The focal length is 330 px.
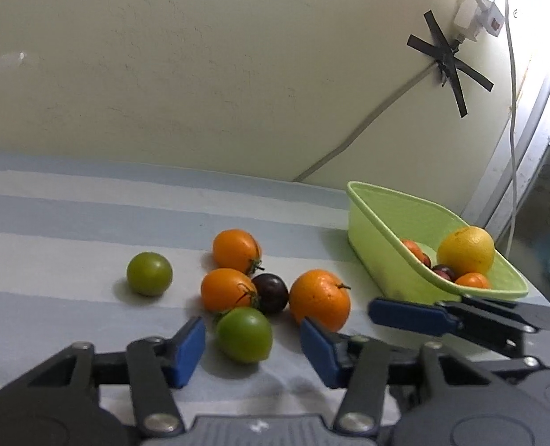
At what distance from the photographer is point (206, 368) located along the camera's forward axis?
15.3cm

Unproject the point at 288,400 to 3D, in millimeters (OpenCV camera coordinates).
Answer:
(8, 90, 151)

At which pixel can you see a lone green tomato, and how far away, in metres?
[149, 273], 0.173 metres

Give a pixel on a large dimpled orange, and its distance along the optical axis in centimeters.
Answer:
(320, 304), 18.1 centimeters

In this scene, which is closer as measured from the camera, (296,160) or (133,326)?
(133,326)

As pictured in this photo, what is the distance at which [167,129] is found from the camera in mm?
360

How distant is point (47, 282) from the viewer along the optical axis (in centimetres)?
16.1

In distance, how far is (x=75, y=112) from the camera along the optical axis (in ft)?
1.003

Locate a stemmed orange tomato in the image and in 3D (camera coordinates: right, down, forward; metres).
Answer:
[227,290], at (-0.025, 0.036, 0.175)

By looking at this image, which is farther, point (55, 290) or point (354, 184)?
point (354, 184)

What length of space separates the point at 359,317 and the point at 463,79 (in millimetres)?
464

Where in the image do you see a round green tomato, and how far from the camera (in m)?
[244,334], 0.152 m

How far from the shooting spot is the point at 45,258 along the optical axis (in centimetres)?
17.7

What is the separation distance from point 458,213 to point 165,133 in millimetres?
597

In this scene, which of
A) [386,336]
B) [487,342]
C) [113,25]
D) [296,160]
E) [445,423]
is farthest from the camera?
[296,160]

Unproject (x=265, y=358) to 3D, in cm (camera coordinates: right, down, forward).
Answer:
(-0.4, 7.0, 16.0)

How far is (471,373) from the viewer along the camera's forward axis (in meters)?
0.071

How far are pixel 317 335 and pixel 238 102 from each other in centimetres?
31.8

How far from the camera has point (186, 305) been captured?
0.613 ft

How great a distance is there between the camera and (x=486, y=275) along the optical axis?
0.300m

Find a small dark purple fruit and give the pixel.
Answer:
[271,293]

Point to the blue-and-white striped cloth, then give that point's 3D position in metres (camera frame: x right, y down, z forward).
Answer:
(28, 226), at (-0.181, -0.001, 0.195)

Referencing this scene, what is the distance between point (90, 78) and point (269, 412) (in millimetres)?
352
